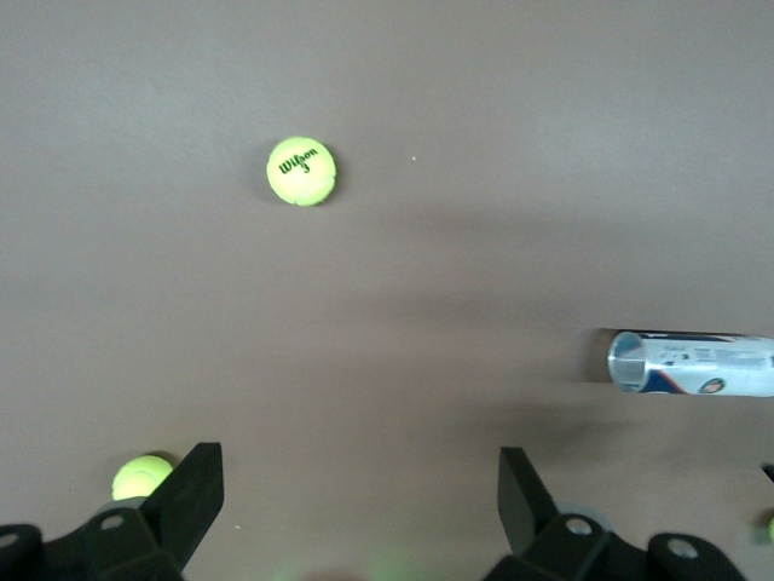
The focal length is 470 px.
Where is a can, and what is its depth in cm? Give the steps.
Location: (695, 362)
Opposite edges: (689, 393), (692, 333)
Size in the image = √((692 - 689)² + (393 - 333)²) = 60 px
Physical size ≈ 7.4 cm
Distance from the camera = focal length × physical size / size in the image = 470 × 7.4 / 60 = 58.0 cm
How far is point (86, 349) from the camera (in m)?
0.54
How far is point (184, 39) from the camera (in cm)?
46.7
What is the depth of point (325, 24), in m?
0.48
